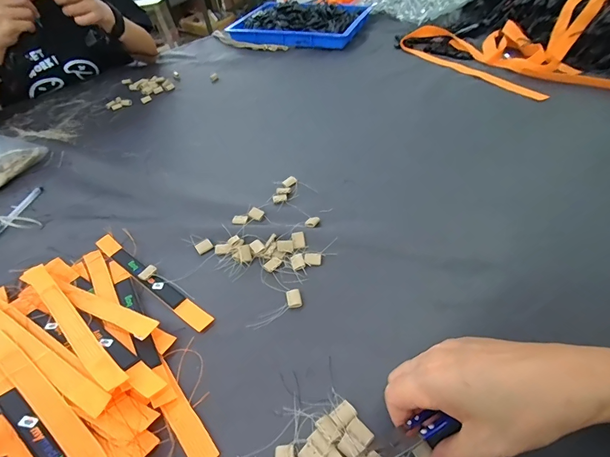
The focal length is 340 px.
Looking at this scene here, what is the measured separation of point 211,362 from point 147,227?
0.229 m

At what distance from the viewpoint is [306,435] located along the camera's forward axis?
27.5cm

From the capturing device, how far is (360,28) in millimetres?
923

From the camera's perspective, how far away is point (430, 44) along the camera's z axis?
821 mm

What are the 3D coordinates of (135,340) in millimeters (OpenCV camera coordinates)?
(-171, 113, 343)

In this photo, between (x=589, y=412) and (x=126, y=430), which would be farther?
(x=126, y=430)

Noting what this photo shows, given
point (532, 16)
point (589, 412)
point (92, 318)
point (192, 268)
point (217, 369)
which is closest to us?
point (589, 412)

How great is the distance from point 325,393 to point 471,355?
5.09 inches

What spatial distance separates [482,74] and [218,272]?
646 mm

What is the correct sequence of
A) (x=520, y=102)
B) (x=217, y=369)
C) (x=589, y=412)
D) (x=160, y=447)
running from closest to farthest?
1. (x=589, y=412)
2. (x=160, y=447)
3. (x=217, y=369)
4. (x=520, y=102)

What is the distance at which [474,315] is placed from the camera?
0.339 meters

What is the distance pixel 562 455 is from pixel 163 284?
39.5 centimetres

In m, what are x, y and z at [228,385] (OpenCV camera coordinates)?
(-0.070, 0.144, 0.313)

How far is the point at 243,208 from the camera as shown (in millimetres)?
473

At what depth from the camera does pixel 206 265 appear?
415mm

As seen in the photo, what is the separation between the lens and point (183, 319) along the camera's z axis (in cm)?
36.6

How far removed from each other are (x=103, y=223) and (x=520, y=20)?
0.971 meters

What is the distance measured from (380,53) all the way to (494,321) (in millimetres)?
707

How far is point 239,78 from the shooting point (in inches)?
31.65

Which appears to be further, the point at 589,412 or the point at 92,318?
the point at 92,318

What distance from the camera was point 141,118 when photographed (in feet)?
2.252

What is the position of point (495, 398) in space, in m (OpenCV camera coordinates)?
(0.118, 0.106, 0.211)

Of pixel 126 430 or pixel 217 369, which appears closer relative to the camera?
pixel 126 430
